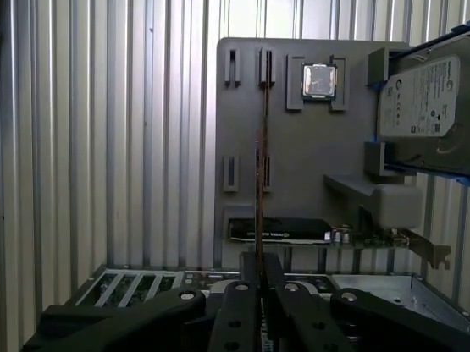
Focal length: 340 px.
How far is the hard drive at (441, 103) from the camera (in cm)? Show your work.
Actual span ≈ 10.2 cm
Opposite edges: (440, 171), (442, 39)
Apparent span = √((442 − 440)² + (171 − 39)²) = 132 px
Depth = focal length × actual span ÷ apparent span = 340 × 10.2 ÷ 132 = 26.3 cm
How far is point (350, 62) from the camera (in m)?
0.349
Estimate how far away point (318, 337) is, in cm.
7.9
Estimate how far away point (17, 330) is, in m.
0.367
